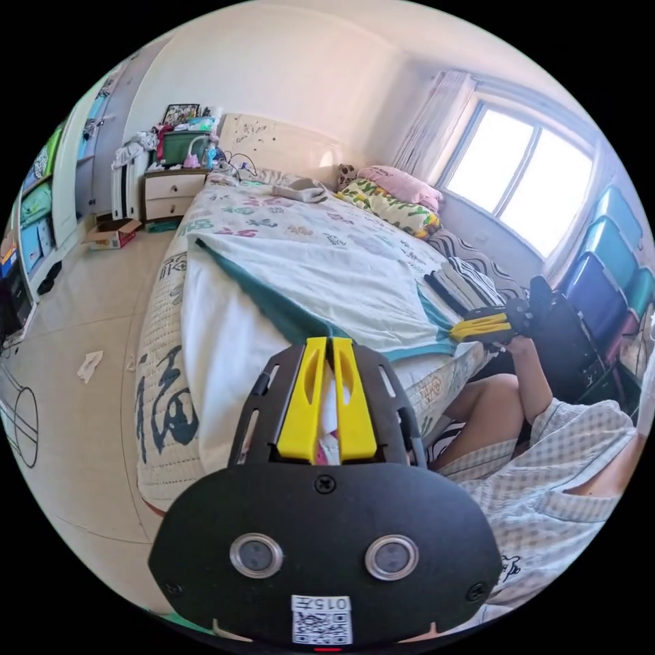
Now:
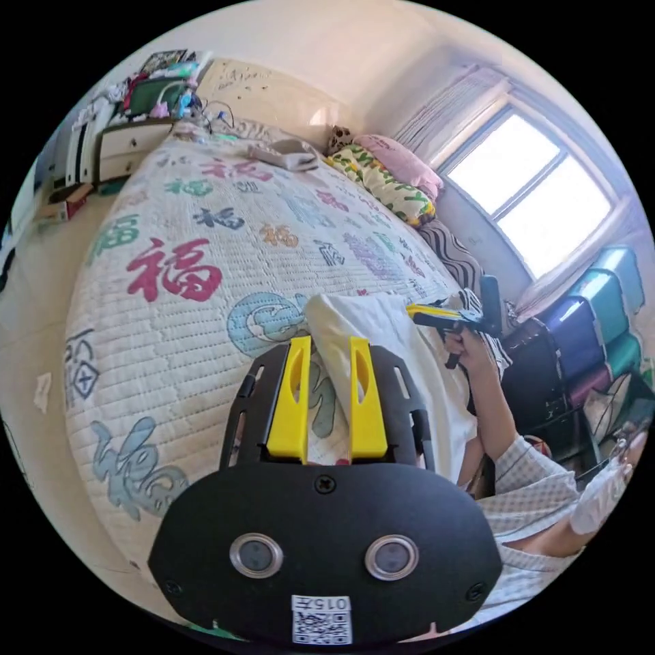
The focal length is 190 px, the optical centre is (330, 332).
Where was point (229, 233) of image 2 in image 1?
[269, 228]
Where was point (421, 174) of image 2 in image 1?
[419, 190]
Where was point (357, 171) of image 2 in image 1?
[364, 200]
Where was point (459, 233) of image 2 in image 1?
[466, 235]
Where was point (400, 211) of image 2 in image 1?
[407, 227]
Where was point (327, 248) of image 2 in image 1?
[333, 238]
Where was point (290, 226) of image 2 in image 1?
[307, 228]
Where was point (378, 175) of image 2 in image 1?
[382, 200]
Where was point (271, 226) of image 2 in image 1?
[294, 227]
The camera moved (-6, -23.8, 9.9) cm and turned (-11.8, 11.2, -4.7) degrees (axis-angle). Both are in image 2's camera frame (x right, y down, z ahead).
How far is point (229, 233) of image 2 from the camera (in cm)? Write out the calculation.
Match in image 1: (269, 228)
Lens distortion: too large to triangulate
Depth by eye ≈ 27.7 cm
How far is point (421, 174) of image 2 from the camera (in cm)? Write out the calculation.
Match in image 1: (419, 190)
Lens distortion: too large to triangulate
Depth by eye ≈ 118.8 cm
